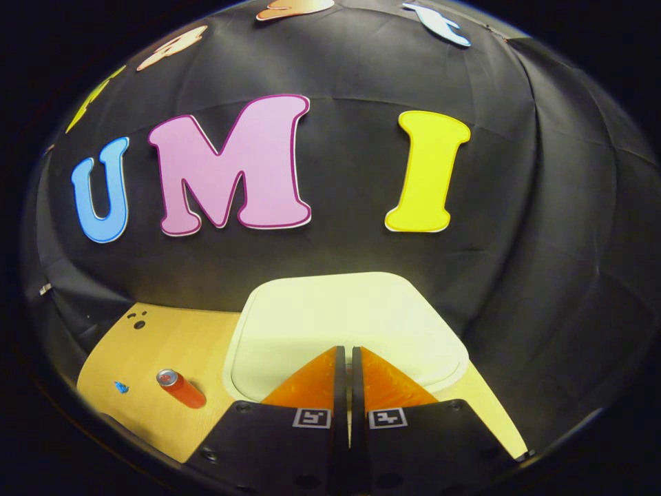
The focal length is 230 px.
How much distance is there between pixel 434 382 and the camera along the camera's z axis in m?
0.122

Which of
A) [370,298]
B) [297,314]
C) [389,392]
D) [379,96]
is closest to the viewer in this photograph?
[389,392]

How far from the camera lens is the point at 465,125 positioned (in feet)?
1.105

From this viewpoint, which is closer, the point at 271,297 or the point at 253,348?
the point at 253,348

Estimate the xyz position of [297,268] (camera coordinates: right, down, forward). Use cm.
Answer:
(-7.9, 5.3, 51.3)

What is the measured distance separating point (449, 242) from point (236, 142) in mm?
537

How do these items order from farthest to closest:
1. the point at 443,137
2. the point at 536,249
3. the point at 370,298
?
the point at 536,249, the point at 443,137, the point at 370,298

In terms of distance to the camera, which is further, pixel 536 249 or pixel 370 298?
pixel 536 249

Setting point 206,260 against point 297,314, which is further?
point 206,260

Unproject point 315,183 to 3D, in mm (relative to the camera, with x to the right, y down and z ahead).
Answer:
(-31, -138, 404)

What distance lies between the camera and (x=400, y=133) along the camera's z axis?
1.164ft

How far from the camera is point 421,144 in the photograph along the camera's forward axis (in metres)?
0.362

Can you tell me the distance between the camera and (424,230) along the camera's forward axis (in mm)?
468

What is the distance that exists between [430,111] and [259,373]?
1.718ft

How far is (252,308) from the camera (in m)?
0.232

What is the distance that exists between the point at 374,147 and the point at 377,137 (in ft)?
0.076

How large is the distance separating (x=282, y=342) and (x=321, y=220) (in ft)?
1.028

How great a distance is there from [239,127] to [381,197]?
0.321 metres

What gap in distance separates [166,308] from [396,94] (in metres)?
1.027

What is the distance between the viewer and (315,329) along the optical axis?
0.648 feet

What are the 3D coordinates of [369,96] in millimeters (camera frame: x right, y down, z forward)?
(65, -323, 315)

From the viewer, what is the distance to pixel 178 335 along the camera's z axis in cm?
52.1

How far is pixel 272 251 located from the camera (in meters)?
0.482
